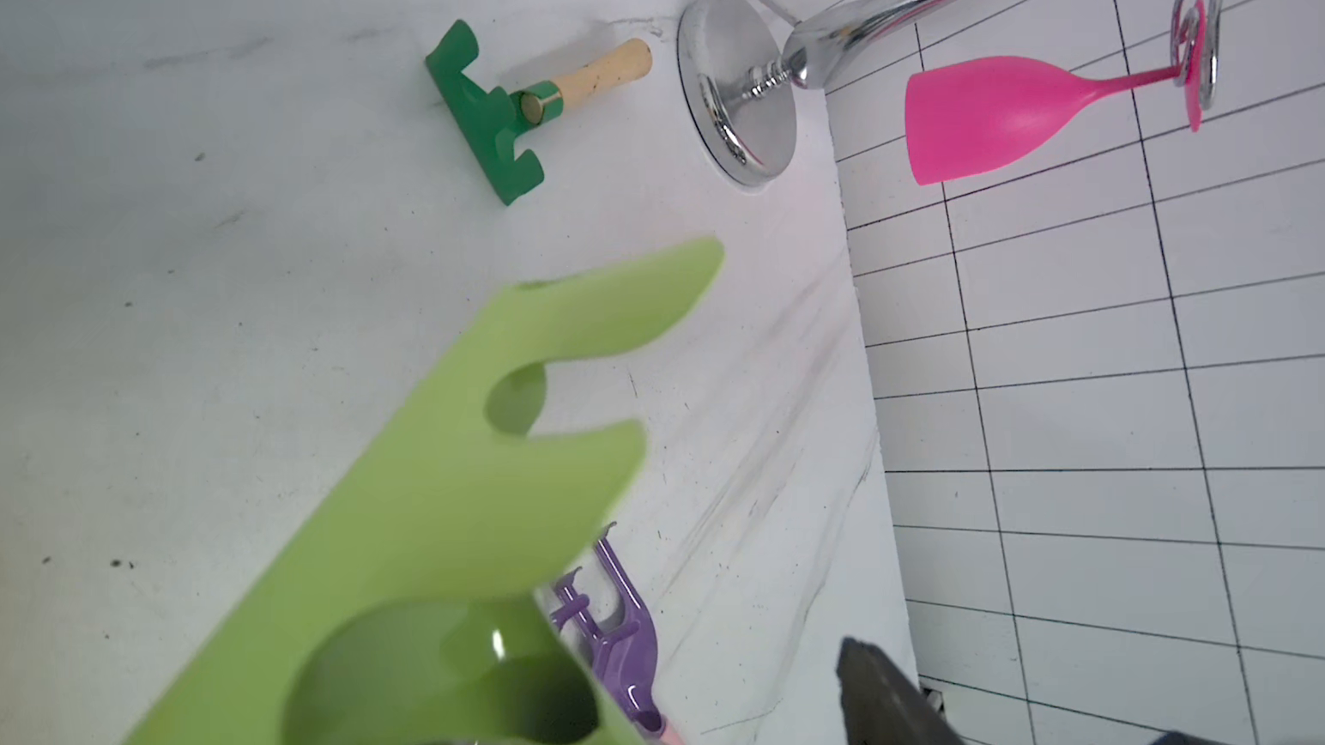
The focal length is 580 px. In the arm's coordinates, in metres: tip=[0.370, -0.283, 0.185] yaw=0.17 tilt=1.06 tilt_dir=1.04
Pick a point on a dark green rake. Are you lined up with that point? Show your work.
Dark green rake: pixel (494, 112)
Where the gripper would land if it went straight down: (269, 585)
Gap right in the picture ≈ 0.061 m
Gap up in the picture ≈ 0.196 m
Picture right, in the arm's axes = (cos(yaw), sin(yaw)) = (cos(0.17), sin(0.17)) = (0.986, 0.169)
Picture up, in the arm's axes = (-sin(yaw), cos(yaw)) = (-0.169, 0.986)
Move = gap right × picture right + gap up × picture up = 0.061 × (0.986, 0.169) + 0.196 × (-0.169, 0.986) = (0.027, 0.204) m
Goal = tip + move = (0.370, -0.283) + (0.027, 0.204) = (0.397, -0.079) m
Distance to move = √(0.027² + 0.204²) = 0.206 m
Lined up (within 0.02 m)? 0.206 ≥ 0.02, so no
